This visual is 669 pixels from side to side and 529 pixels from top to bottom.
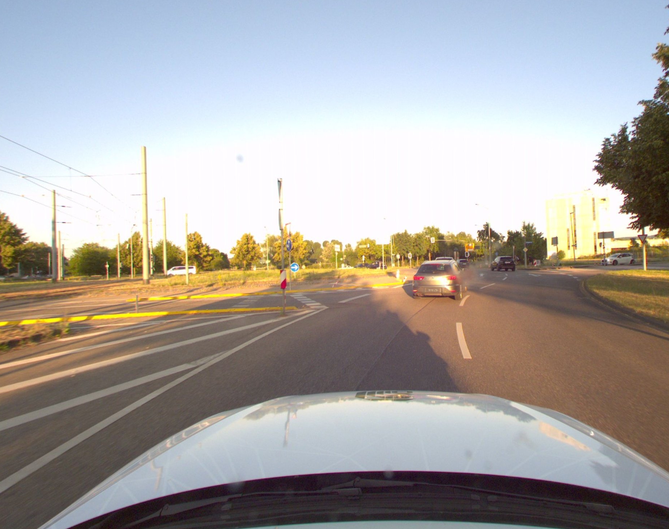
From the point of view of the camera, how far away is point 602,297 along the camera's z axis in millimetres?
10827

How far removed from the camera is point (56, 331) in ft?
25.7

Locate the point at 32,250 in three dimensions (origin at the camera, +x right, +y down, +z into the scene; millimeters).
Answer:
(-47658, -2283, 63047)

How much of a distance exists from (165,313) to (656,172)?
1484 centimetres

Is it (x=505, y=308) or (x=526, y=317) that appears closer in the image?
(x=526, y=317)

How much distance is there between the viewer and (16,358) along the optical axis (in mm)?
6269

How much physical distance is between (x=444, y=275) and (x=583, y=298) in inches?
201

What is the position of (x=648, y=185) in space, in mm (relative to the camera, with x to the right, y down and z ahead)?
(9557, -2374, 9451)

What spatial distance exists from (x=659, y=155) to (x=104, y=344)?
45.7 ft

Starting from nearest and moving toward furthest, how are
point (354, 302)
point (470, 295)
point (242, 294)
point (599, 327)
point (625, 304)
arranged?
point (599, 327), point (625, 304), point (354, 302), point (470, 295), point (242, 294)

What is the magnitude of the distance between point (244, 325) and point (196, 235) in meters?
76.9

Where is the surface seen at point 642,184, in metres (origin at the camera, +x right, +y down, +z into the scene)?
(9.43, -2.41, 9.54)

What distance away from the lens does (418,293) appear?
38.6ft

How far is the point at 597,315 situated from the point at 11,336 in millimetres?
12562

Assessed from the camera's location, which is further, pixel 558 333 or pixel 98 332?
pixel 98 332

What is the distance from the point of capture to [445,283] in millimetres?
11298

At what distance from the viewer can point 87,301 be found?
15127 mm

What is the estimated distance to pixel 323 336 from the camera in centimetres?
701

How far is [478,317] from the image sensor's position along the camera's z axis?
8.42 meters

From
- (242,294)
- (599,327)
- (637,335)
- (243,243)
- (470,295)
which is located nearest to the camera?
(637,335)

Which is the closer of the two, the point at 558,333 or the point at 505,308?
the point at 558,333

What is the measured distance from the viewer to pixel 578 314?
846 centimetres

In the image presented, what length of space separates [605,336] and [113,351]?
8.76 meters
